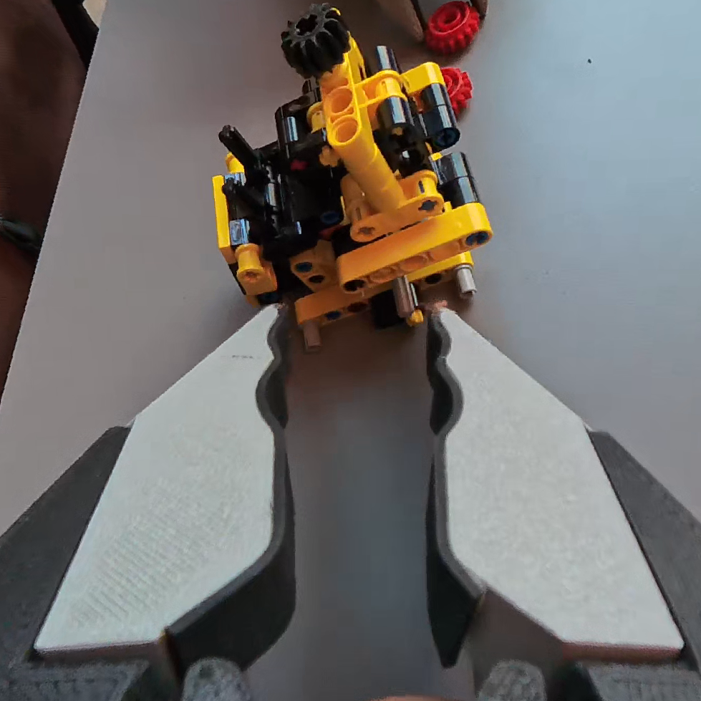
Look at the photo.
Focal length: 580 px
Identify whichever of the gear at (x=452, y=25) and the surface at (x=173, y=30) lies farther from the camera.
the surface at (x=173, y=30)
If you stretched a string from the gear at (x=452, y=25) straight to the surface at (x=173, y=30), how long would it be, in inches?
around 5.6 inches
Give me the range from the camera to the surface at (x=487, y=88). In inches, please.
around 7.3 inches
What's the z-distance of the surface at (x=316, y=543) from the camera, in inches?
around 6.1 inches
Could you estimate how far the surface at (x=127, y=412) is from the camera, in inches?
around 7.9 inches
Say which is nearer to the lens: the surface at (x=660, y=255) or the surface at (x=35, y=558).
the surface at (x=35, y=558)
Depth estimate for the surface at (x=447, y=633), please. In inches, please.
around 3.0 inches
